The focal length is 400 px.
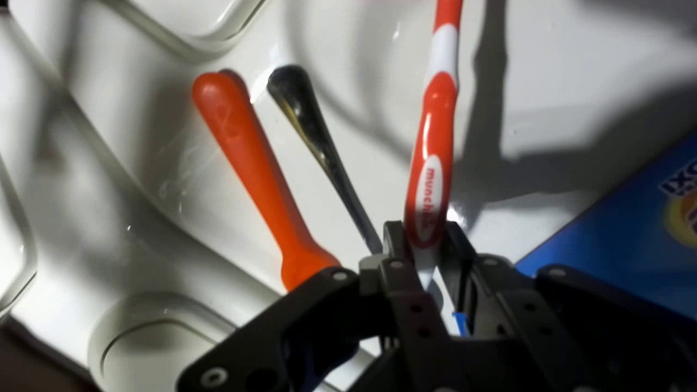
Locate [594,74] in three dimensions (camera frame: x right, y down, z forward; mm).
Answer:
(113, -58, 186)

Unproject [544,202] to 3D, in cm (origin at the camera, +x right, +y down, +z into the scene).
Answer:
(10.7, 0.2, 22.1)

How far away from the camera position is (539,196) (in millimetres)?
220

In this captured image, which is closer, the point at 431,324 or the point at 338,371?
the point at 431,324

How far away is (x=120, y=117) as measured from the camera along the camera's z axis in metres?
0.227

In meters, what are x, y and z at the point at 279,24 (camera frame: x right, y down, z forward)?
(-0.034, -0.081, 0.185)

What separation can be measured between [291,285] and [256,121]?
10.1 cm

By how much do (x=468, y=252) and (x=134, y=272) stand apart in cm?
20.9

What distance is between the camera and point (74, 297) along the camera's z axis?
0.263m

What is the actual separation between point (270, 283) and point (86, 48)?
0.173 metres

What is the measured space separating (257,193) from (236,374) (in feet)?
0.453

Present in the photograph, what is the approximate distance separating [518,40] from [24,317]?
13.90 inches

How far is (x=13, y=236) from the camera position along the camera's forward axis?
26.7 cm

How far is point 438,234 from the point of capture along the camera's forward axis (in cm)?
15.6

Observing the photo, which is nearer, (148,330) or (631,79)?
(631,79)

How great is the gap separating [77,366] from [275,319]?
0.919 feet

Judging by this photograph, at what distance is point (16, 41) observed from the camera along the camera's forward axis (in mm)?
249

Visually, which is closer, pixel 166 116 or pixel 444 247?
pixel 444 247

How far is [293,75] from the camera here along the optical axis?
191mm

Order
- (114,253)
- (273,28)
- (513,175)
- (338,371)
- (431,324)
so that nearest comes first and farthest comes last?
1. (431,324)
2. (273,28)
3. (513,175)
4. (114,253)
5. (338,371)

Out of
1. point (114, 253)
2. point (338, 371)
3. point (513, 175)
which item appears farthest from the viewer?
point (338, 371)

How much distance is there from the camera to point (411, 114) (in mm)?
198

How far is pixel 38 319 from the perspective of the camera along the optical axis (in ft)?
0.907
